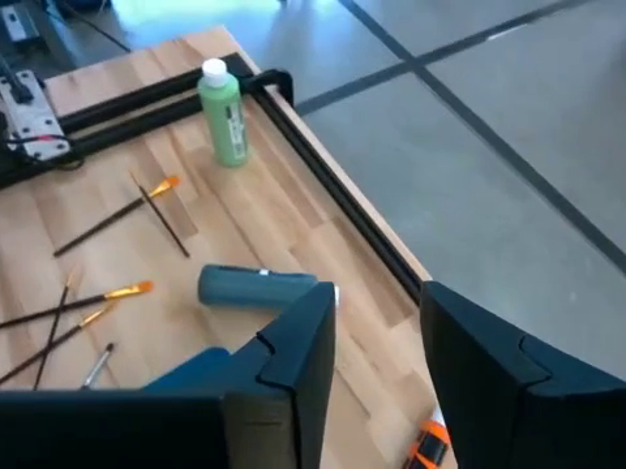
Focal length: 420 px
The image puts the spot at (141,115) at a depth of 67 cm.
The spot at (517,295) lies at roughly 148 cm from the camera.
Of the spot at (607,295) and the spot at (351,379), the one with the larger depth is the spot at (607,295).
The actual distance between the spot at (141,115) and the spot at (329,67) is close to 159 cm.
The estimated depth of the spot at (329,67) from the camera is 209 cm.
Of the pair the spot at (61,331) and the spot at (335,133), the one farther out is the spot at (335,133).
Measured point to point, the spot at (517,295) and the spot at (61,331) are 141 cm apart.
